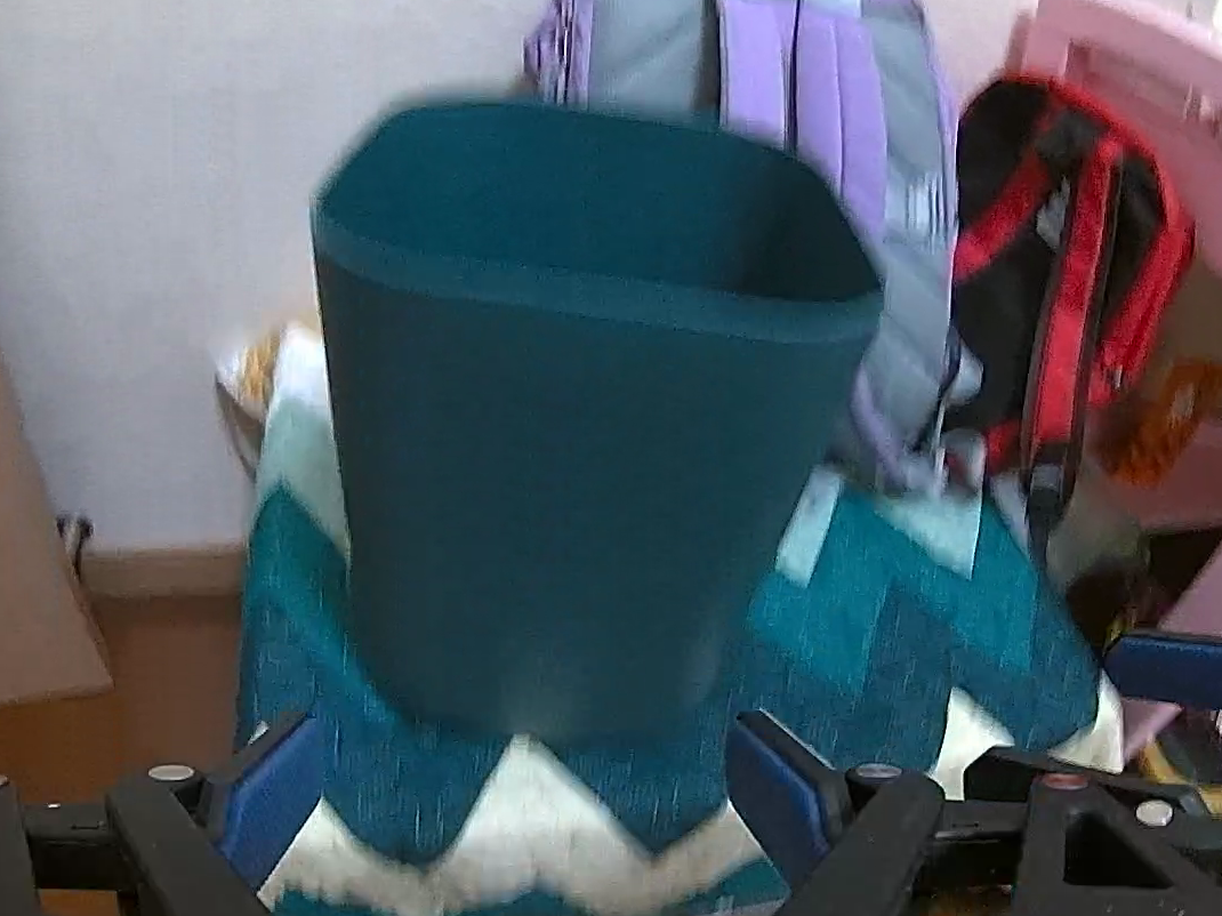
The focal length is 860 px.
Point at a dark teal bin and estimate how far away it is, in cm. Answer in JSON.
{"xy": [595, 330], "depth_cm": 26.7}
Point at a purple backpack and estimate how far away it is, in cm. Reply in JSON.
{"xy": [748, 26], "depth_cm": 50.3}
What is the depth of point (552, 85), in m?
0.552
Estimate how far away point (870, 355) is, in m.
0.608
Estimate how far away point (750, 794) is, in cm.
12.8
